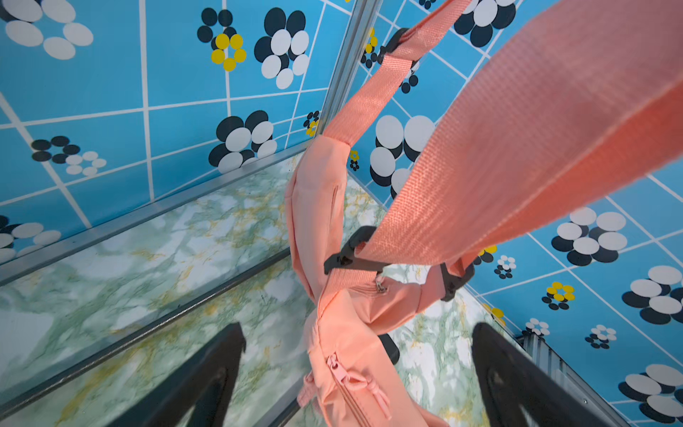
Checking alignment with the black buckle @ (454, 282): does the arm go left or right?

Right

Along the direction of approach, how far does the black buckle @ (454, 282) lie ahead of the tips?

116 millimeters

